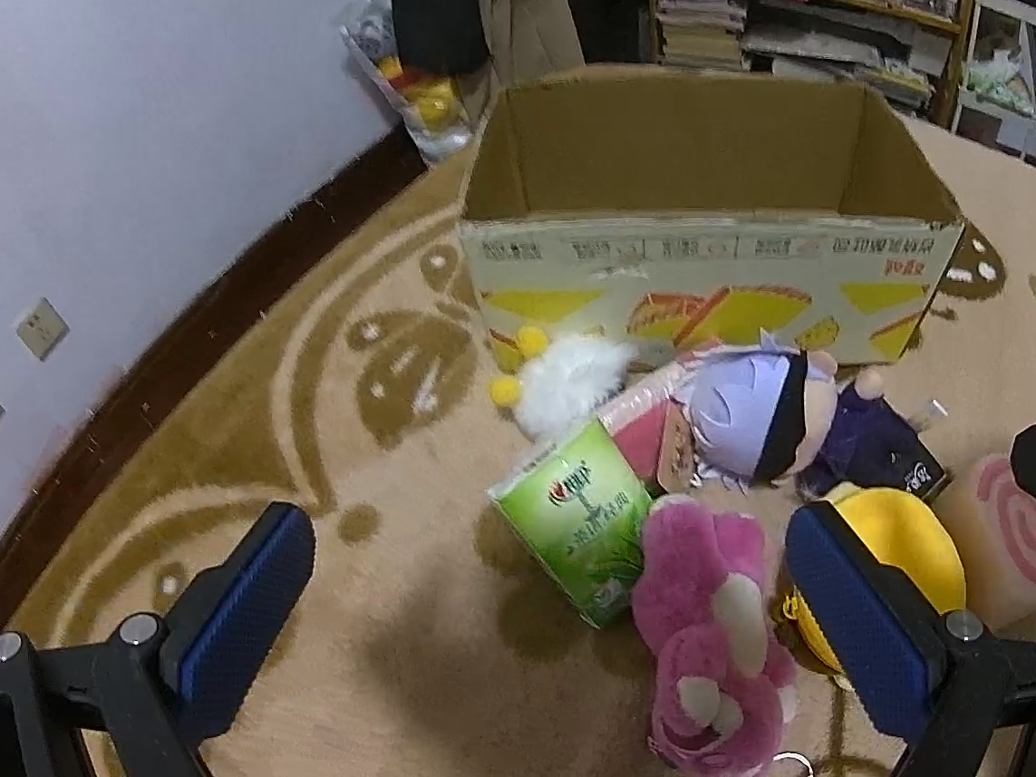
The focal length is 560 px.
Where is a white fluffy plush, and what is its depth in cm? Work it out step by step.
Position in the image: (569, 379)
Edge pixels: (518, 425), (615, 339)
Size in pixels = √((615 - 518)² + (425 - 339)²) = 130 px
Actual size ≈ 6.4 cm
Depth = focal length × actual size / size in pixels = 560 × 6.4 / 130 = 27.6 cm
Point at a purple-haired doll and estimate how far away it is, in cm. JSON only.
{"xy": [749, 415], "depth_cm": 22.1}
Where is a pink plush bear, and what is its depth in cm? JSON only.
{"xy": [709, 644], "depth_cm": 16.9}
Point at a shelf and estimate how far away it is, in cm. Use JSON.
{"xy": [891, 11], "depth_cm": 81.9}
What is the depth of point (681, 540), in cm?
19.8
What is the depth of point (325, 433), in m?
0.32
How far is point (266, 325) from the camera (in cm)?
39.0
